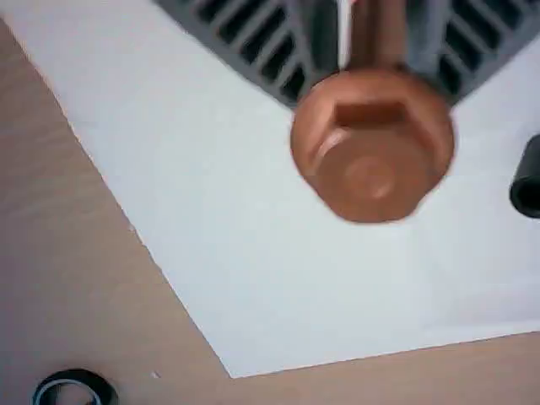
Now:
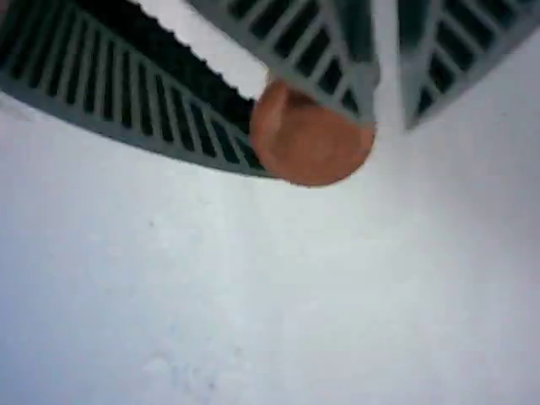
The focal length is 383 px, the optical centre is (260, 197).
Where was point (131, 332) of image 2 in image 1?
out of view
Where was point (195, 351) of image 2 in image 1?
out of view
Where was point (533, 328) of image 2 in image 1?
out of view
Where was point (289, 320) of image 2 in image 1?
out of view
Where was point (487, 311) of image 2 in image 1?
out of view
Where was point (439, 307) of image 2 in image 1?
out of view
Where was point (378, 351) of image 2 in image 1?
out of view
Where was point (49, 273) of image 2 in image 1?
out of view
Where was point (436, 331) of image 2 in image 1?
out of view
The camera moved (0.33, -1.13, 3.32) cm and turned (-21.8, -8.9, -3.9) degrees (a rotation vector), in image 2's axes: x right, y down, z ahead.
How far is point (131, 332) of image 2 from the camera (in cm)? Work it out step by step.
Same point in image 1: out of view, so can't triangulate
Estimated depth ≈ 22.7 cm
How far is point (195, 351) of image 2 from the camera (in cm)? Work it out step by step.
Same point in image 1: out of view, so can't triangulate
Estimated depth ≈ 23.5 cm
